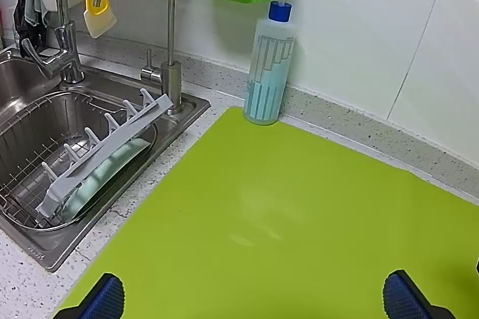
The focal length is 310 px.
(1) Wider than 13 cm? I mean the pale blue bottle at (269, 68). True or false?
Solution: False
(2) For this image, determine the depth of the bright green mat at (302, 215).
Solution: 41.2 cm
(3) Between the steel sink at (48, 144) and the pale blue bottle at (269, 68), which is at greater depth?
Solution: The steel sink
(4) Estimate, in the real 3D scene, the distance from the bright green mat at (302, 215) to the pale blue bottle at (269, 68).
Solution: 22.8 cm
